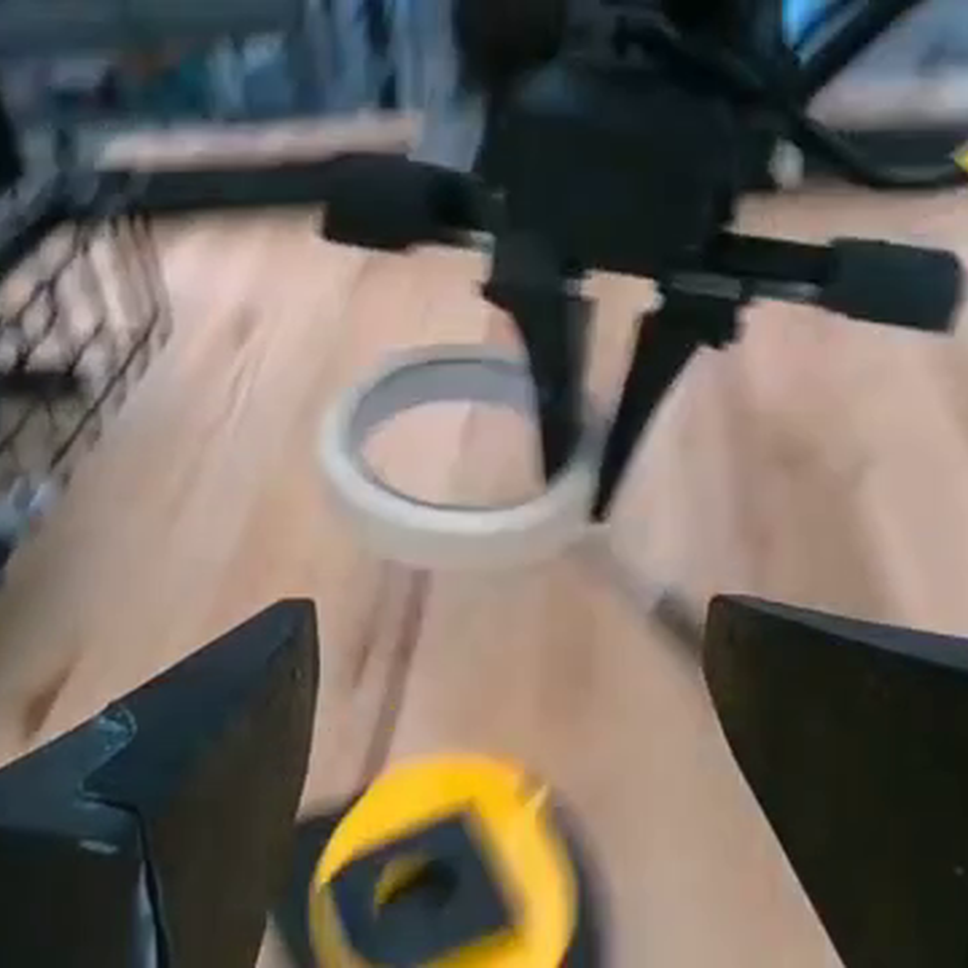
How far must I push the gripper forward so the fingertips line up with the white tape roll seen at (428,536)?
Approx. 143 millimeters
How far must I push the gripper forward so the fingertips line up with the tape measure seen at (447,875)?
Approx. 62 millimeters
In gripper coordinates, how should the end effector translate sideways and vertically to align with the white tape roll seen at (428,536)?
16 millimeters left / 46 millimeters down
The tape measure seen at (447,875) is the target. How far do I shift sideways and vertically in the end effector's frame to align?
10 millimeters left / 96 millimeters down
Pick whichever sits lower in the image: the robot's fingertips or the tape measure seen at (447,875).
The tape measure seen at (447,875)
